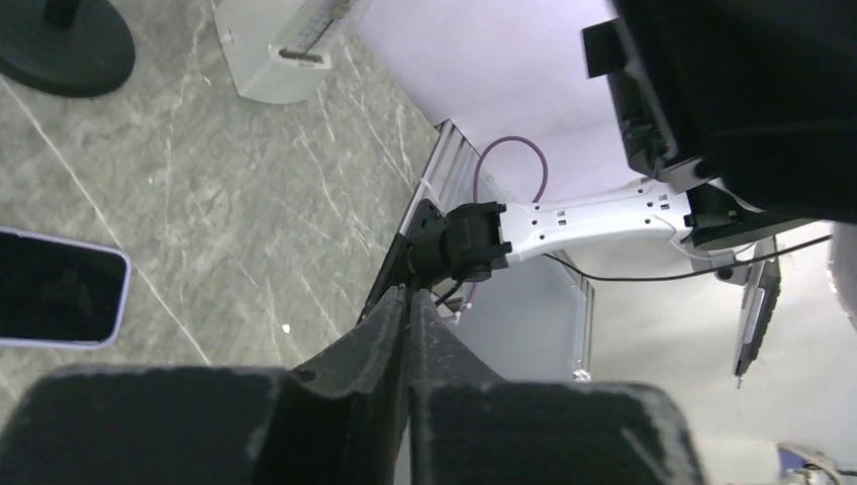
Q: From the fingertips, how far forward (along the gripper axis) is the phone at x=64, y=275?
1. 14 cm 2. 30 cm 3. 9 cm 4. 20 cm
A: 3
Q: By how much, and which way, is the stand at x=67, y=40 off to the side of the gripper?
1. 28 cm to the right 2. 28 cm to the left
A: 2
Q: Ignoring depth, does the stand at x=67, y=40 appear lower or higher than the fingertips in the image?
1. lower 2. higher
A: 2
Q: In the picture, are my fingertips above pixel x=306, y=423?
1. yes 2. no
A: 1
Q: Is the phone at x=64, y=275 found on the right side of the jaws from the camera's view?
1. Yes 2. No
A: 2
